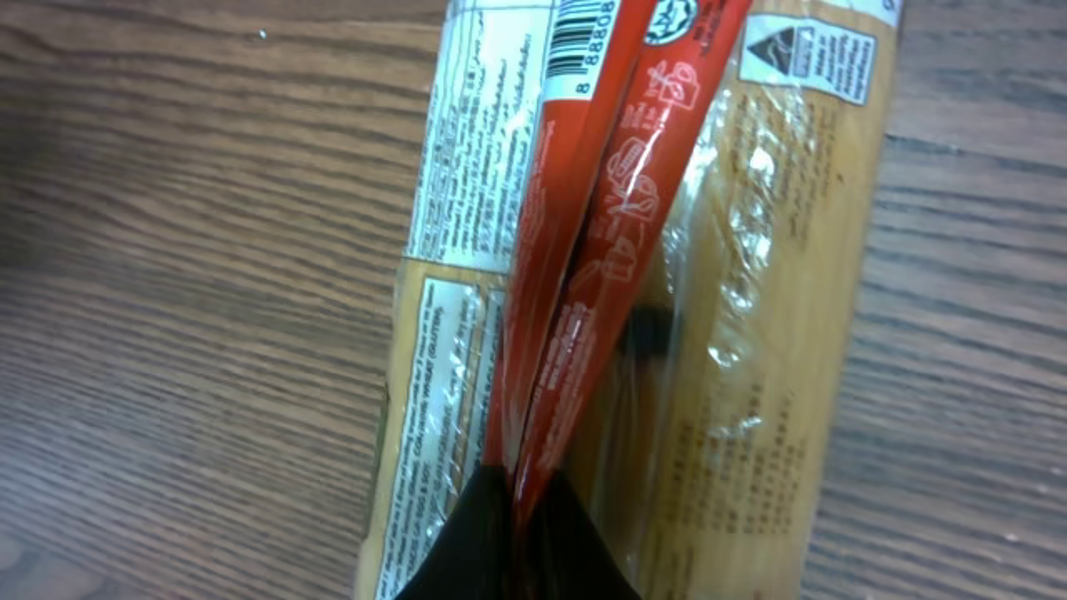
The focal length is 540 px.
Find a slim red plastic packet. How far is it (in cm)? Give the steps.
Pixel: (684, 55)
Edge pixels: (580, 242), (646, 267)
Size in the image = √((646 - 580)² + (267 - 242)²) = 71 px
True size ≈ 1.1 cm
Depth = focal length × true size / size in the image = 540 × 1.1 / 71 = 8.4 cm
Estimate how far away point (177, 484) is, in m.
0.148
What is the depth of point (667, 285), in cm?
8.7
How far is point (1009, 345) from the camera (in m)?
0.104
